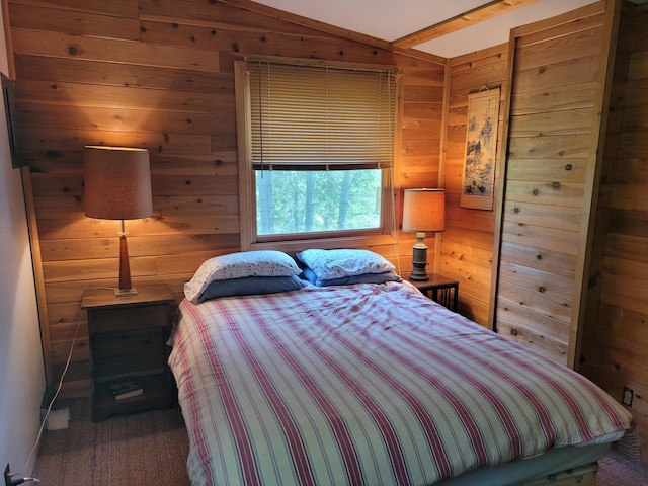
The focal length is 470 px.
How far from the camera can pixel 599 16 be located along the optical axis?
7.54 feet

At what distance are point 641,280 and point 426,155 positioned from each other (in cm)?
172

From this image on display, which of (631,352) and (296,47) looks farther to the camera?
(296,47)

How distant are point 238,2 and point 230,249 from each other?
61.4 inches

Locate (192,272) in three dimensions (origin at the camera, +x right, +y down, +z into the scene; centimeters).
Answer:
(-86, 20, 305)

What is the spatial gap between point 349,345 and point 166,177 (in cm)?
164

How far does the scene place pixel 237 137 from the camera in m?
3.02

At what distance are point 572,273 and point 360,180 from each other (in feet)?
5.16

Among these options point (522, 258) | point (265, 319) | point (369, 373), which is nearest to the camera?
point (369, 373)

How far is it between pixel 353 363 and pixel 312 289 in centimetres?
108

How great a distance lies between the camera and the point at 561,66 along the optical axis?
8.23 ft

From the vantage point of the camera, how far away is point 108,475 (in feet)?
7.19

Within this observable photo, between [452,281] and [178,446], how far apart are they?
207 centimetres

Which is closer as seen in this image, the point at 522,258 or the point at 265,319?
the point at 265,319

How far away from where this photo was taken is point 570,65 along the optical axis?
246 cm

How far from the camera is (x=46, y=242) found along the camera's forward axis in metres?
2.72

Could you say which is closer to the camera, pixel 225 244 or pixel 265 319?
pixel 265 319

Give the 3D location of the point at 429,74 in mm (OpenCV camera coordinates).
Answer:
(789, -1257, 3469)

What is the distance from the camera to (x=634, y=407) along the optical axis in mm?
2385

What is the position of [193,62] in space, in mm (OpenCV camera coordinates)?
(-803, -1115, 2869)

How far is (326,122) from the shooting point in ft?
10.7

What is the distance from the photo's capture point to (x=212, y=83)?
9.60 ft

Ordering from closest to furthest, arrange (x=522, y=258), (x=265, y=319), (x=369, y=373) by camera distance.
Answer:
(x=369, y=373) → (x=265, y=319) → (x=522, y=258)
